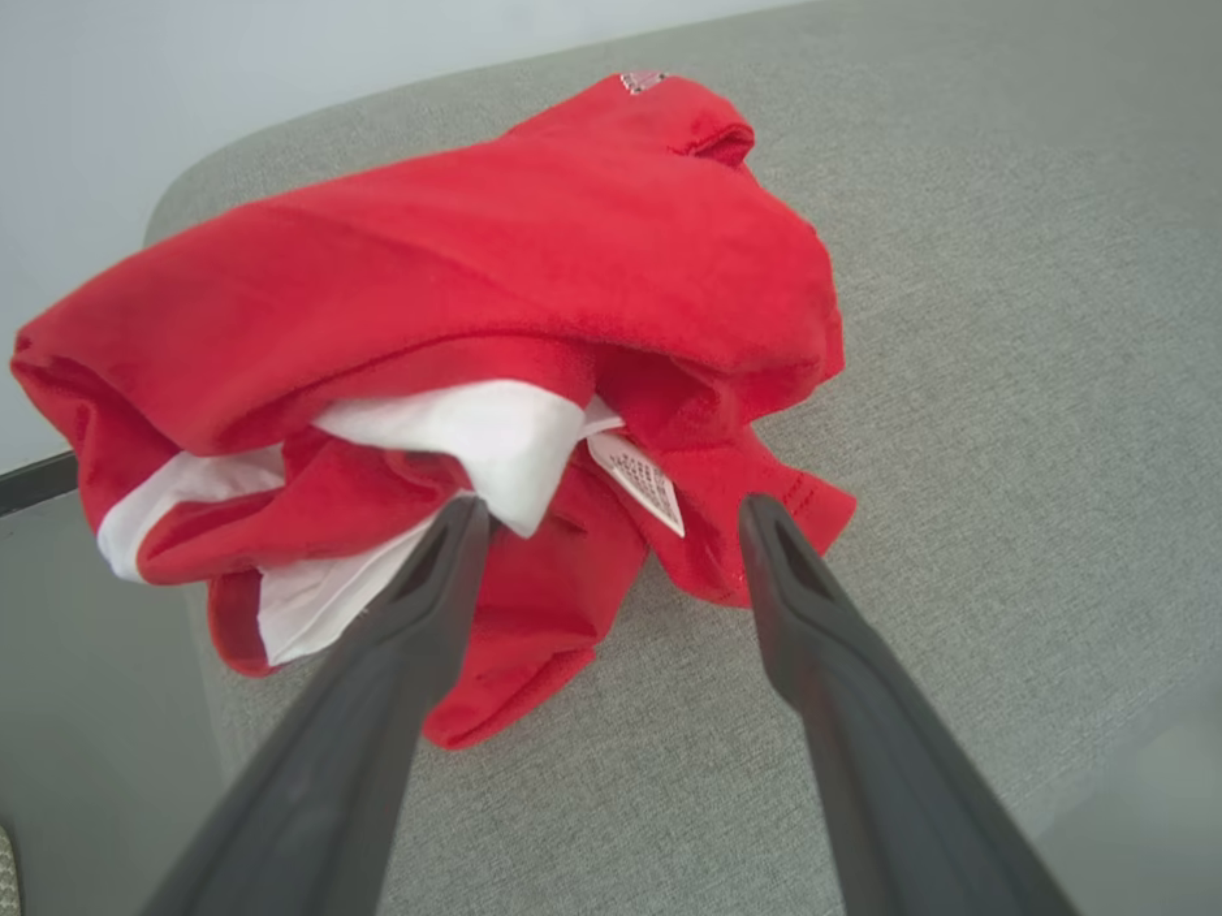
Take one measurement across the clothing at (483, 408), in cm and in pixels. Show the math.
True span ≈ 17.0 cm
Edge pixels: (142, 581), (819, 240)
Span in the image = sqrt((819 - 142)^2 + (581 - 240)^2) = 758 px
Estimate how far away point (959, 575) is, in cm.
21.8
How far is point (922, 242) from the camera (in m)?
0.293
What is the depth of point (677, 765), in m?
0.185
